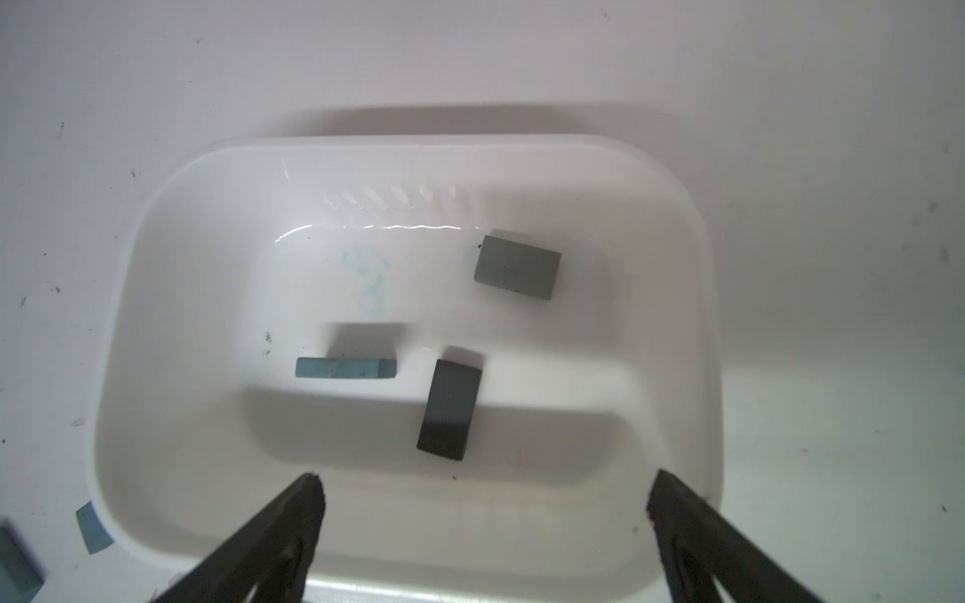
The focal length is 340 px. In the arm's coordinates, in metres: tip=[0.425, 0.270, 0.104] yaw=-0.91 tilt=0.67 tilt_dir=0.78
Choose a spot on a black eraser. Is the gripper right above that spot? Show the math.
Black eraser: at (449, 409)
Spot straight below the gripper: (500, 434)
Gap right in the picture ≈ -0.026 m
Gap up in the picture ≈ 0.014 m
Picture right, in the arm's axes = (cos(yaw), sin(yaw)) = (cos(-0.91), sin(-0.91)) = (0.614, -0.790)
Picture up, in the arm's axes = (-sin(yaw), cos(yaw)) = (0.790, 0.614)
Move = gap right · picture right + gap up · picture up = -0.026 · (0.614, -0.790) + 0.014 · (0.790, 0.614) = (-0.005, 0.029) m
Goal = tip + move = (0.425, 0.270) + (-0.005, 0.029) = (0.420, 0.299) m
Length of the move = √((-0.005)² + 0.029²) = 0.029 m
Lined up (within 0.02 m)? 0.029 ≥ 0.02, so no
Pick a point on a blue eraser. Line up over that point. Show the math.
Blue eraser: at (344, 367)
Spot straight below the gripper: (500, 434)
Gap right in the picture ≈ -0.077 m
Gap up in the picture ≈ 0.032 m
Picture right, in the arm's axes = (cos(yaw), sin(yaw)) = (cos(-0.91), sin(-0.91)) = (0.614, -0.790)
Picture up, in the arm's axes = (-sin(yaw), cos(yaw)) = (0.790, 0.614)
Move = gap right · picture right + gap up · picture up = -0.077 · (0.614, -0.790) + 0.032 · (0.790, 0.614) = (-0.022, 0.080) m
Goal = tip + move = (0.425, 0.270) + (-0.022, 0.080) = (0.403, 0.350) m
Length of the move = √((-0.022)² + 0.080²) = 0.083 m
Lined up before moving (within 0.02 m)? 0.083 ≥ 0.02, so no
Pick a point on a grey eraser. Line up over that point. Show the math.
Grey eraser: at (517, 267)
Spot straight below the gripper: (500, 434)
Gap right in the picture ≈ 0.009 m
Gap up in the picture ≈ 0.085 m
Picture right, in the arm's axes = (cos(yaw), sin(yaw)) = (cos(-0.91), sin(-0.91)) = (0.614, -0.790)
Picture up, in the arm's axes = (-sin(yaw), cos(yaw)) = (0.790, 0.614)
Move = gap right · picture right + gap up · picture up = 0.009 · (0.614, -0.790) + 0.085 · (0.790, 0.614) = (0.073, 0.045) m
Goal = tip + move = (0.425, 0.270) + (0.073, 0.045) = (0.498, 0.315) m
Length of the move = √(0.073² + 0.045²) = 0.086 m
Lined up before moving (within 0.02 m)? 0.086 ≥ 0.02, so no
